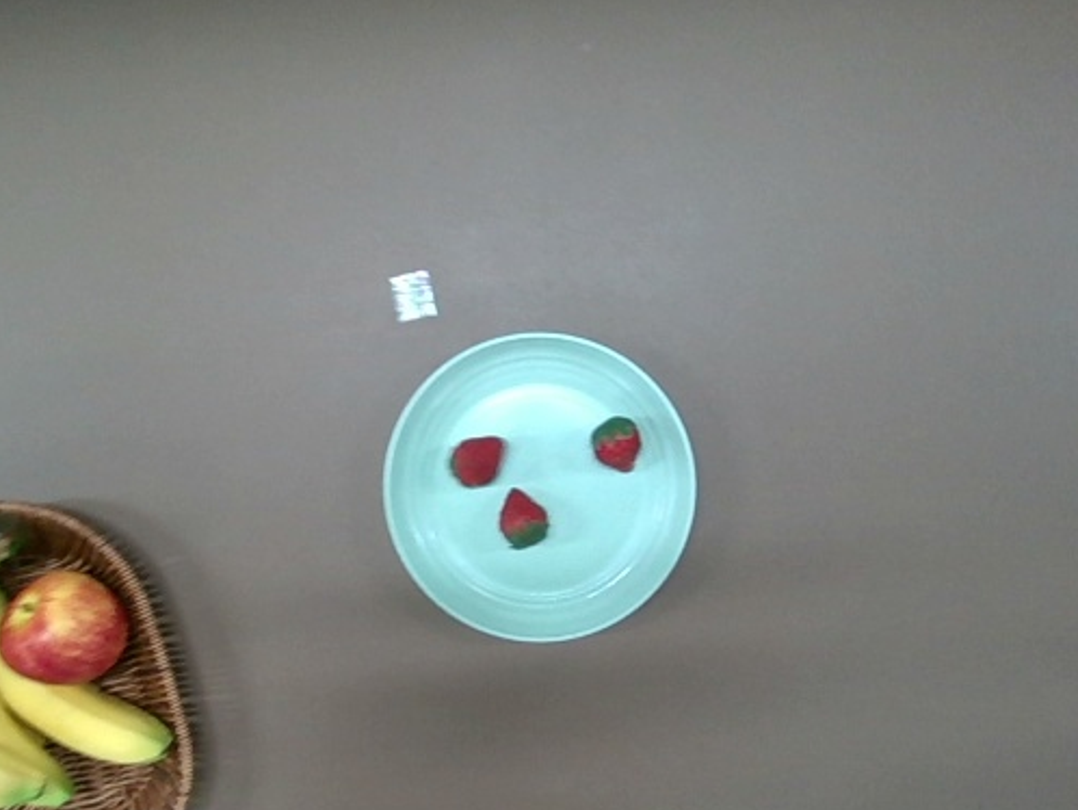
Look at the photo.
Is the measured width of the apple below 0.1 metres? Reply YES or NO.
=> YES
Right or left: which way would the apple need to move to be horizontally centred in the frame?
=> right
The apple stays where it is. Does the plate at pixel column 524, row 594 need to be moved left or right to reach it?
=> left
To get to the wicker basket at pixel column 96, row 808 in this view, which way must the plate at pixel column 524, row 594 slide, left or right?
=> left
is the small white scrap left or right of the apple in this picture?
=> right
